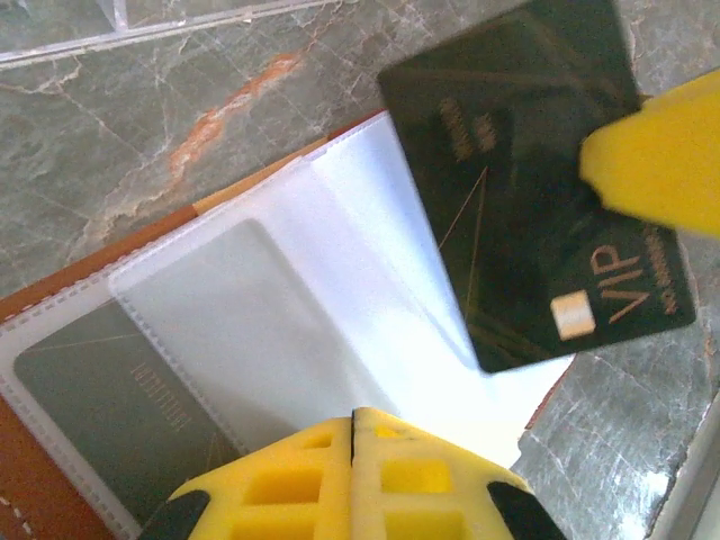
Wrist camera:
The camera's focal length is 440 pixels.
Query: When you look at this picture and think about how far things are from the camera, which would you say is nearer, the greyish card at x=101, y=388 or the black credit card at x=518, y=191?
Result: The greyish card.
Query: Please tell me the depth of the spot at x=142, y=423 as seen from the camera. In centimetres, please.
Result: 8.7 cm.
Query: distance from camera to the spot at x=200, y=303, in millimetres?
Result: 96 mm.
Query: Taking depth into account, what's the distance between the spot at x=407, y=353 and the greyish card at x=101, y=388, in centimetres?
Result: 7.0 cm.
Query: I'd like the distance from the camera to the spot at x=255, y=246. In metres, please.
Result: 0.104 m.
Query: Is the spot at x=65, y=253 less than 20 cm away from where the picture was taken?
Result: Yes.
